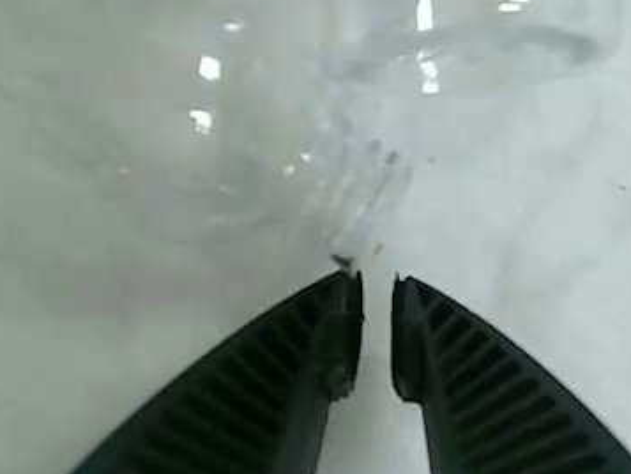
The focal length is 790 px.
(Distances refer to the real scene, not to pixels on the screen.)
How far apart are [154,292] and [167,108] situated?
0.109 ft

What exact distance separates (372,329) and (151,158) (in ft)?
0.163

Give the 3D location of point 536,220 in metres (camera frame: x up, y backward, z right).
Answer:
(0.003, -0.140, 0.040)

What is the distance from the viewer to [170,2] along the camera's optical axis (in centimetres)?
14.8

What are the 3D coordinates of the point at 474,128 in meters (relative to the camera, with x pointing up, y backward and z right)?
(0.020, -0.142, 0.029)

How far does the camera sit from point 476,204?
0.467 ft

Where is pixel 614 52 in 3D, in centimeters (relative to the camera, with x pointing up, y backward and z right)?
(3.3, -13.6, 5.3)

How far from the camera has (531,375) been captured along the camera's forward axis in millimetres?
107

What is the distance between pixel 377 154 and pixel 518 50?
3.2 centimetres

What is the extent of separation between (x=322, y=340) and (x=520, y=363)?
1.16 inches

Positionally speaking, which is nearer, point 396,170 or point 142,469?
point 142,469

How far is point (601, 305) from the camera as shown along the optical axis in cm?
13.7

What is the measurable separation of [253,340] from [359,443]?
0.117ft

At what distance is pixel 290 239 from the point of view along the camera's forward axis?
0.484ft

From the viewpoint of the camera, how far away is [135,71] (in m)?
0.146

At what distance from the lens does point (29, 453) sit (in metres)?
0.149

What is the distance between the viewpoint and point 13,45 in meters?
0.149

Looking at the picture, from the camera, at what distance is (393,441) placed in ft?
0.464

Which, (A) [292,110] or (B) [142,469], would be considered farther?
(A) [292,110]

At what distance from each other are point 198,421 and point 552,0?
9.3 cm
